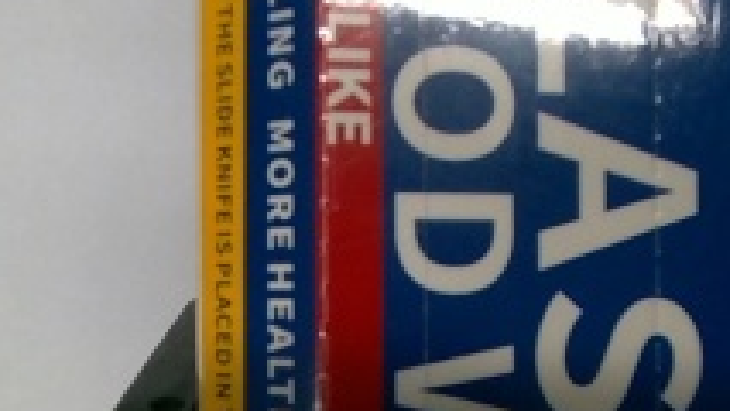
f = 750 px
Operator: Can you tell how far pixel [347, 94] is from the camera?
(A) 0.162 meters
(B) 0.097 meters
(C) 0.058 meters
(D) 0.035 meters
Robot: C
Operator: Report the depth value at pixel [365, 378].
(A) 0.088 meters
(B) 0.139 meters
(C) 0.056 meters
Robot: C
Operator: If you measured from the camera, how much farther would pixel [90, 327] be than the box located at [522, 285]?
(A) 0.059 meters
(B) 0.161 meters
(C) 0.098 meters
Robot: C
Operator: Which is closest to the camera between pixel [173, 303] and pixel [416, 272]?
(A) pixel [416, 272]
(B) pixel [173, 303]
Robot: A
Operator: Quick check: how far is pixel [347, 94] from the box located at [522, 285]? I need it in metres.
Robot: 0.020 meters
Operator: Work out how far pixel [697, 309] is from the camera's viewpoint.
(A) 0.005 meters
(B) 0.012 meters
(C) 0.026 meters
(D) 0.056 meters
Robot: D
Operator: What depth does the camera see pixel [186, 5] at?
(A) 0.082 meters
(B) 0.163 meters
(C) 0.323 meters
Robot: B
